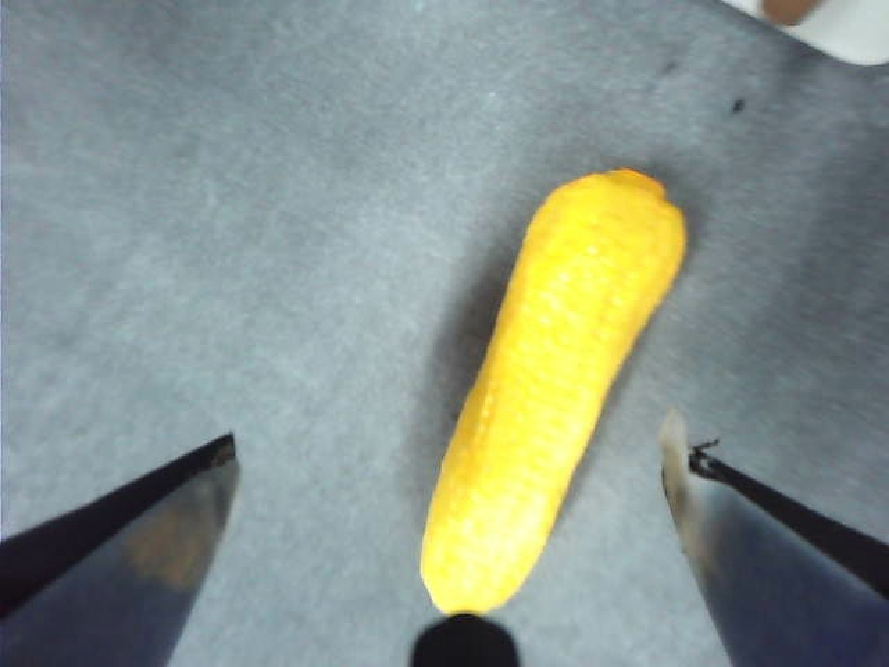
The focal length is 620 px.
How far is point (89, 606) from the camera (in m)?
0.083
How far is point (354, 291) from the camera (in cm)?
20.8
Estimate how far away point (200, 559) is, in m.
0.112
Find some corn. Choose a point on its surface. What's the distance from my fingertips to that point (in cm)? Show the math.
Where the fingertips would meet: pixel (454, 452), depth: about 13.4 cm
Corn: pixel (600, 257), depth: about 16.2 cm
Ahead = object depth - fingertip depth = 16.2 - 13.4 = 2.8 cm
Right of the fingertips: about 3.8 cm
Down from the fingertips: about -4.5 cm
Total distance = sqrt(ahead^2 + right^2 + down^2) = sqrt(2.8^2 + 3.8^2 + (-4.5)^2) = 6.5 cm
